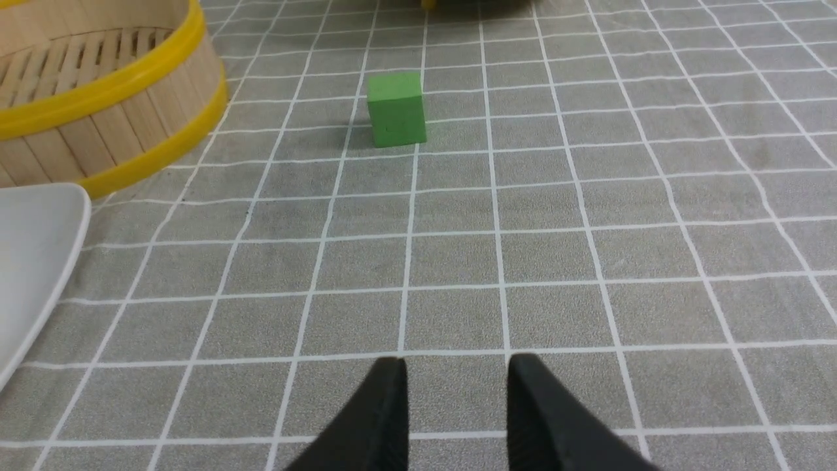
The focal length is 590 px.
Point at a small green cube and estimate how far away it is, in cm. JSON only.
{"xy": [393, 93], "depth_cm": 37.3}
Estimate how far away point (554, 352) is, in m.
0.261
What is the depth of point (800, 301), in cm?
27.1
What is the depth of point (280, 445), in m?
0.239
